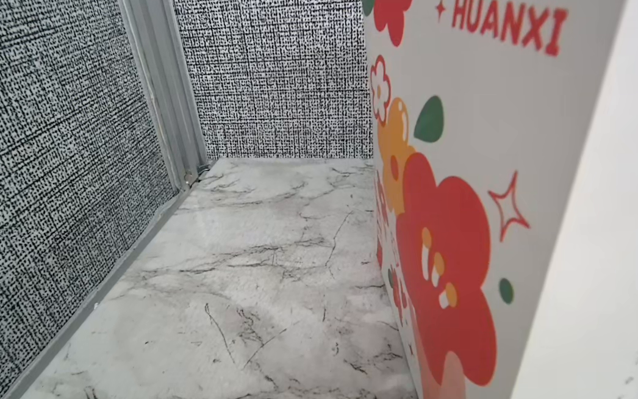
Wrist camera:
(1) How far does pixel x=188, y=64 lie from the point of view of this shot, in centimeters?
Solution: 52.1
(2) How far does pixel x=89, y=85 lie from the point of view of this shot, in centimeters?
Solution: 41.4
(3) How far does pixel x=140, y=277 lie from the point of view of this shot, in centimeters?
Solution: 33.8
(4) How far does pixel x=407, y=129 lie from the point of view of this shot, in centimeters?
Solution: 17.9
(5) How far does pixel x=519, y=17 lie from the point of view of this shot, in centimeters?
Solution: 10.0
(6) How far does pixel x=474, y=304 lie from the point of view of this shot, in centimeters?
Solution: 13.5
